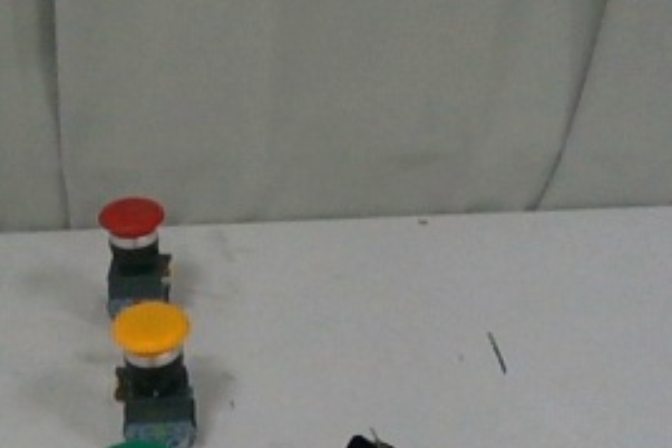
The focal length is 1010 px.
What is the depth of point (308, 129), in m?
0.661
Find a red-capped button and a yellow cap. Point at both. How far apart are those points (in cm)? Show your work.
Red-capped button: at (127, 217), depth ≈ 57.7 cm
Yellow cap: at (149, 330), depth ≈ 47.7 cm
Difference in the image plane ≈ 6.1 cm
Depth difference = 57.7 - 47.7 = 10.0 cm
Distance = sqrt(difference in the image plane^2 + depth difference^2) = sqrt(6.1^2 + 10.0^2) = 11.7 cm
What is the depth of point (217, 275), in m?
0.657
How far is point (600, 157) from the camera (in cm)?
67.8
